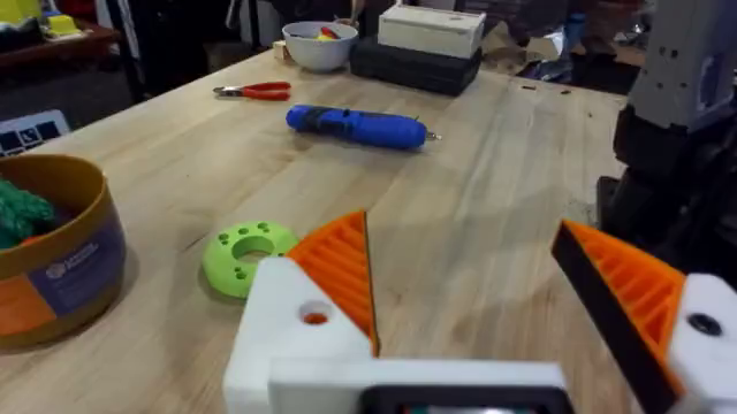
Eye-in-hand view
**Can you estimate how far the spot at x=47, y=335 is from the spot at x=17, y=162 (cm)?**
Roughly 15 cm.

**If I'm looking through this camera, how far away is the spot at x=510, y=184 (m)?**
About 0.55 m from the camera.

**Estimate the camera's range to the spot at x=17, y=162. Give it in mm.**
Looks like 351 mm.

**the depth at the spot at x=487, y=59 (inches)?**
It's roughly 61 in from the lens.

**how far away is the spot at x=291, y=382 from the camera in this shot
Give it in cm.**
10 cm or so.

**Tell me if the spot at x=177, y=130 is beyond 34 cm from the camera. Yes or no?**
yes

